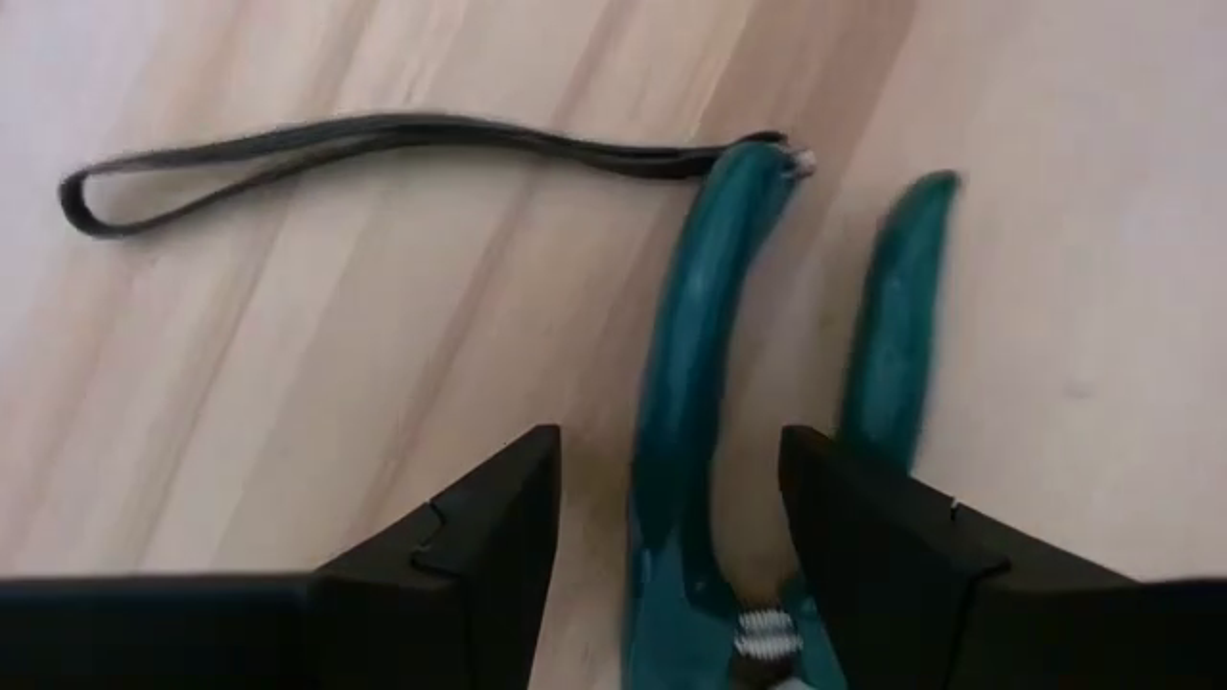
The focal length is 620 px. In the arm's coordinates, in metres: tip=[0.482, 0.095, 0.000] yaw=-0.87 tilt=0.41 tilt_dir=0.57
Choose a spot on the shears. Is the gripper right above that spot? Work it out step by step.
Shears: at (714, 384)
Spot straight below the gripper: (675, 458)
Gap right in the image ~ 0.005 m
Gap up in the image ~ 0.013 m
Image right, in the arm's axes = (cos(yaw), sin(yaw)) = (cos(-0.87), sin(-0.87)) = (0.645, -0.764)
Image up, in the arm's axes = (-sin(yaw), cos(yaw)) = (0.764, 0.645)
Move = gap right * image right + gap up * image up = 0.005 * (0.645, -0.764) + 0.013 * (0.764, 0.645) = (0.013, 0.005) m
New position = tip + move = (0.482, 0.095) + (0.013, 0.005) = (0.495, 0.100) m
Length of the move = sqrt(0.013**2 + 0.005**2) = 0.014 m
Lined up (within 0.02 m)? 0.014 < 0.02, so yes
